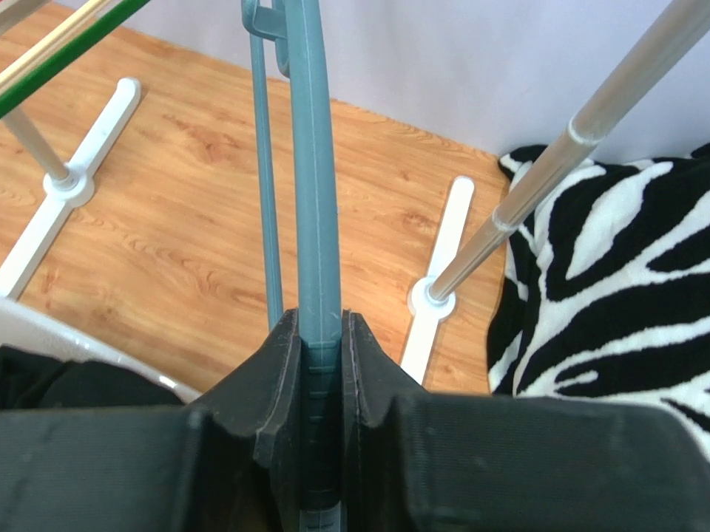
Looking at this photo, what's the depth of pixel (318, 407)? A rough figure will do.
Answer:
4 in
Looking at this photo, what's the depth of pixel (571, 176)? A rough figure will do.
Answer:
24 in
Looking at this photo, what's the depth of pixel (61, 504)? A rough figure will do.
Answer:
1 in
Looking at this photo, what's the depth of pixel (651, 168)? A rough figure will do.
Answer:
23 in
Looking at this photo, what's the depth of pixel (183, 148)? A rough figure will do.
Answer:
27 in
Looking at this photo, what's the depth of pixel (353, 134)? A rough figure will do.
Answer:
28 in
